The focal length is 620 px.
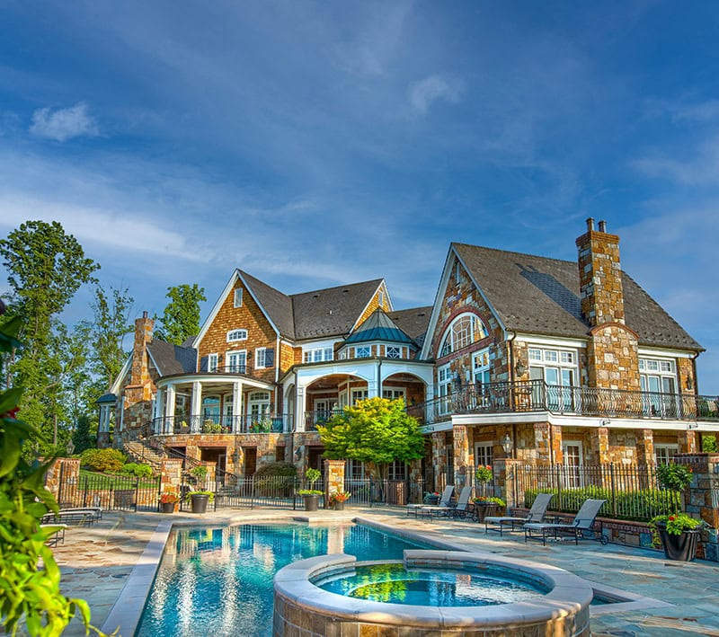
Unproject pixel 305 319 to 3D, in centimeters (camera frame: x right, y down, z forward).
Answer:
(-339, 6, 3888)

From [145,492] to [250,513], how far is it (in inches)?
216

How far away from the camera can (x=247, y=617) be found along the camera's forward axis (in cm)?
807

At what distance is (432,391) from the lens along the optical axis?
30.3 meters

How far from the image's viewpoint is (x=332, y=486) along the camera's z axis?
22547 millimetres

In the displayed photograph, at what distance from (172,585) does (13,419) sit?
9280mm

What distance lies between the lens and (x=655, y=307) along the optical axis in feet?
96.5

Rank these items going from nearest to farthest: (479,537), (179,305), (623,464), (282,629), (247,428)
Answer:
1. (282,629)
2. (479,537)
3. (623,464)
4. (247,428)
5. (179,305)

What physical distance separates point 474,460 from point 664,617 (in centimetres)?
1847

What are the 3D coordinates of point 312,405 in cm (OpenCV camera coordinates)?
(-267, 494, 3528)

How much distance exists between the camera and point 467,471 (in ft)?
70.9

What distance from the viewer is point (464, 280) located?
27.5 meters

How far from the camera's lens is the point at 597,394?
78.6 feet

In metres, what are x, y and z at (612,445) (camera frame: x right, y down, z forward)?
(9.85, 4.93, 24.25)

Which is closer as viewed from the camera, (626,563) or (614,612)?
(614,612)

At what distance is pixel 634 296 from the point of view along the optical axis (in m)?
29.7

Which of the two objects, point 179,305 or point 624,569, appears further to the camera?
point 179,305

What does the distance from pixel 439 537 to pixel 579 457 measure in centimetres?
1190

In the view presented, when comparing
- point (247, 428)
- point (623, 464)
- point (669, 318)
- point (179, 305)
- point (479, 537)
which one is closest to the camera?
point (479, 537)

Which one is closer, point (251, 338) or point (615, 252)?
point (615, 252)

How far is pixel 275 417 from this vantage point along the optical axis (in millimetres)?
33344

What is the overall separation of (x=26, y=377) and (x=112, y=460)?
5981 mm

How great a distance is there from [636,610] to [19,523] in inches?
321
